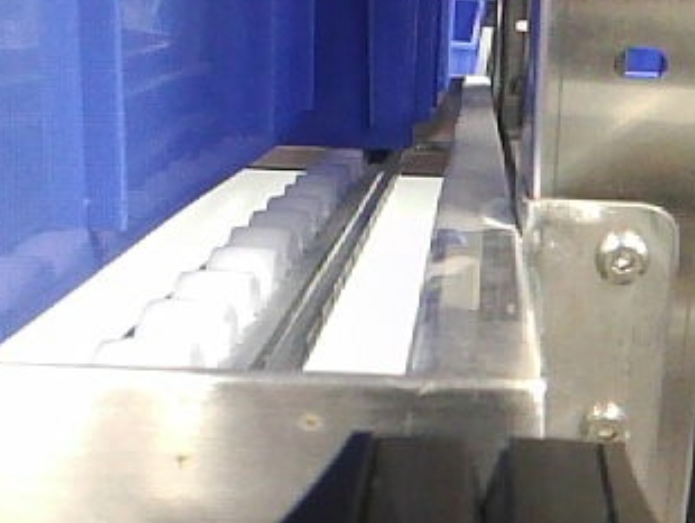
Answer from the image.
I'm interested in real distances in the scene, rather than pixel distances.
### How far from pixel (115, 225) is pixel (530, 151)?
116 millimeters

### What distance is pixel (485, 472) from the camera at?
114 millimeters

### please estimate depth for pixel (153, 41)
334 millimeters

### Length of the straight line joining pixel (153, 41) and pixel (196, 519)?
191 millimeters

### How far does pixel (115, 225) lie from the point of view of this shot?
315 millimeters

